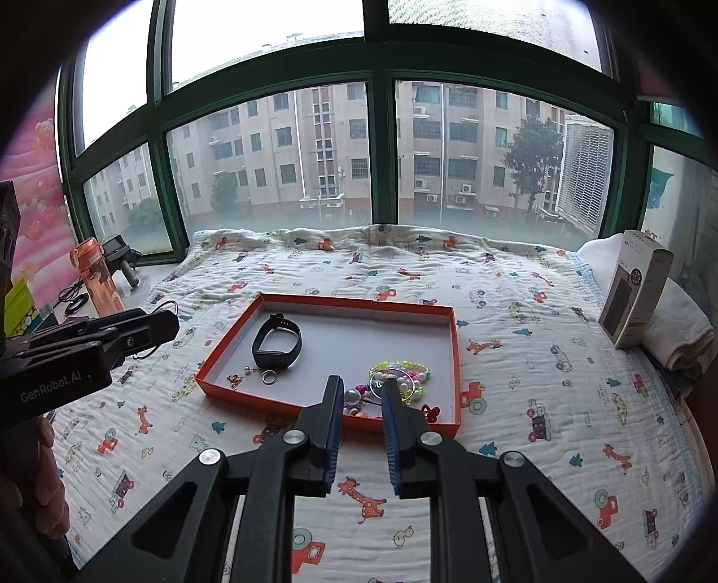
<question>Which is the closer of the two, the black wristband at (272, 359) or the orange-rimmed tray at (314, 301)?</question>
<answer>The black wristband is in front.</answer>
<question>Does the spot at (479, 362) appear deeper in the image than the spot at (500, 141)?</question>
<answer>no</answer>
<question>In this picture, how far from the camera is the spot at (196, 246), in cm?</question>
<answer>Approximately 63.0 centimetres.</answer>
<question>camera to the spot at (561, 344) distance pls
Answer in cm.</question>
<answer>About 33.2 centimetres from the camera.</answer>
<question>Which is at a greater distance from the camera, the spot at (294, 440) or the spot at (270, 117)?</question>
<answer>That would be the spot at (270, 117).</answer>
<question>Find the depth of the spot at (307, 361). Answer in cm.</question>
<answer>That's 34.5 centimetres.</answer>
